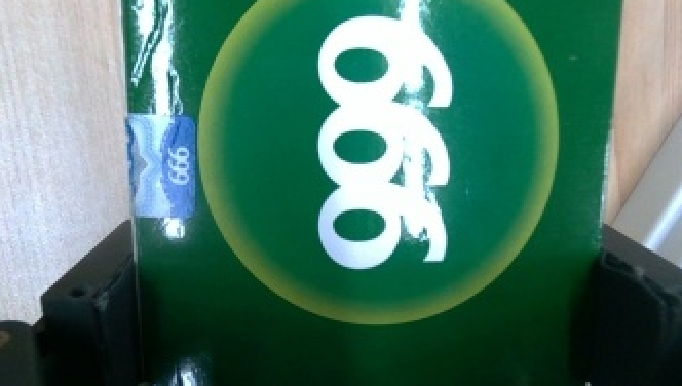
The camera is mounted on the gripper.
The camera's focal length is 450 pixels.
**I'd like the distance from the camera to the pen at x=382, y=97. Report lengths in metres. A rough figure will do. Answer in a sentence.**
This image doesn't seem to have a pen in it.

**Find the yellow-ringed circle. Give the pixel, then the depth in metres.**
x=368, y=167, 0.06 m

